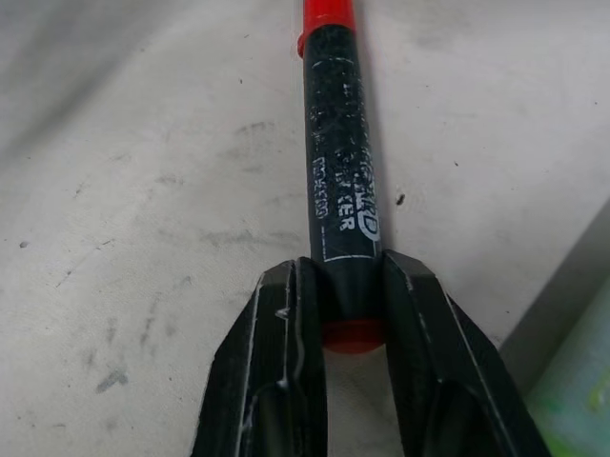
| measured depth of point (573, 397) | 81 millimetres |
| estimated 3D distance, the highlighter @ (572, 380) to point (195, 199) | 105 millimetres |
| point (211, 235) → point (583, 366) length | 96 millimetres |
| d(point (59, 365), point (129, 228)) | 40 millimetres |
| the highlighter @ (572, 380) range from camera | 83 millimetres |
| more distant: point (59, 365) or point (233, 330) | Point (59, 365) |
| point (129, 228) depth from viewpoint | 112 millimetres |
